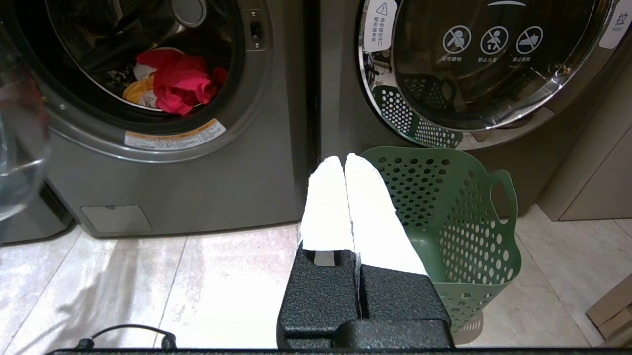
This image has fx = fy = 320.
the laundry basket at column 459, row 221 observed depth:
796 millimeters
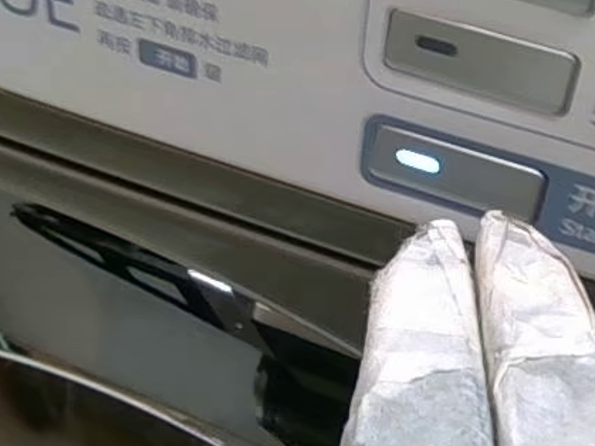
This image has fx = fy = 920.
the lit start button at column 453, row 169 observed depth:
152 millimeters
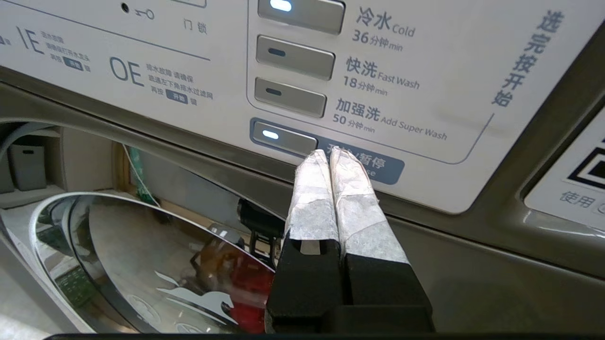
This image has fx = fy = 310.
the point at column 413, row 207 observed depth:
142 millimeters
